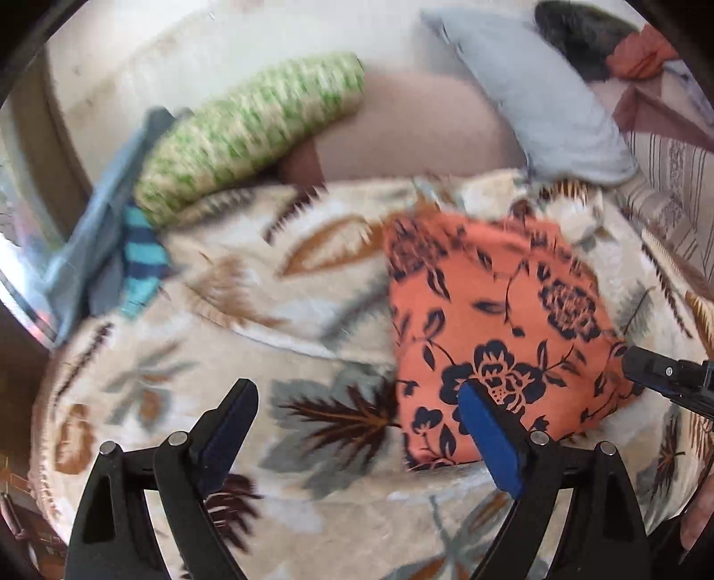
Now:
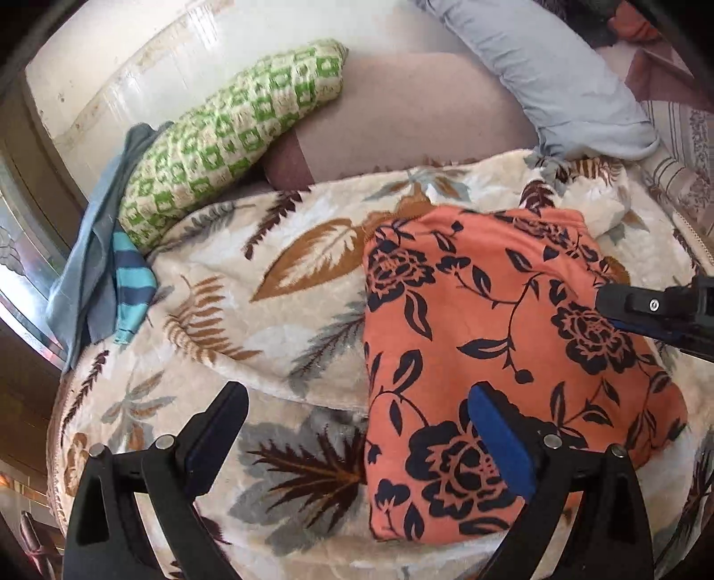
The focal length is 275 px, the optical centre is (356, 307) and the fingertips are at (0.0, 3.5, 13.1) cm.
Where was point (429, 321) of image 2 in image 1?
[447, 287]
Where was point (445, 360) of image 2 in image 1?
[461, 316]
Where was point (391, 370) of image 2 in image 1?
[420, 324]
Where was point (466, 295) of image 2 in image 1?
[474, 269]
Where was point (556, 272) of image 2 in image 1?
[542, 257]
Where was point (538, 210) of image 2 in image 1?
[524, 219]
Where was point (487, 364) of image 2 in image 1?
[492, 320]
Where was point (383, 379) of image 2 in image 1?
[414, 331]
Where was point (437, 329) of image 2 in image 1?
[453, 293]
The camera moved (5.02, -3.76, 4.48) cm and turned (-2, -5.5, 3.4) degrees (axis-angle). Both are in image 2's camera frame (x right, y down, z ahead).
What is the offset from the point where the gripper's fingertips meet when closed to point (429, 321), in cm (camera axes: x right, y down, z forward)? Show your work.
Match in image 1: (447, 287)
Lens distortion: small
With the camera's turn undone = (447, 287) rotated by (2, 5.5, -3.4) degrees = (476, 270)
Shift in y = 270 - 321 = -51 px
Pixels from centre = 270 - 307 = -37 px
Depth = (focal length * move down - pixels from centre * move ahead) / shift = (275 * (-3.76) - (-37) * 4.48) / (-51) = (-1034 - (-165.76)) / (-51) = -868.24 / (-51) = 17.0 cm
Right of the camera: about 4.7 cm
Down from the camera: about 0.9 cm
From the fingertips = (right, down, depth) - fingertips = (4.7, 0.9, 17.0) - (0.0, 3.5, 13.1) = (4.7, -2.6, 3.9) cm
Between the fingers? no
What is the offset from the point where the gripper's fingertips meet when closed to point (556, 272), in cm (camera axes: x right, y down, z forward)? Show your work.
Match in image 1: (542, 257)
Lens distortion: too large to triangulate
Depth by eye: about 17.9 cm
Right of the camera: about 16.4 cm
Down from the camera: about -2.8 cm
From the fingertips = (right, down, depth) - fingertips = (16.4, -2.8, 17.9) - (0.0, 3.5, 13.1) = (16.4, -6.3, 4.8) cm
Between the fingers? no
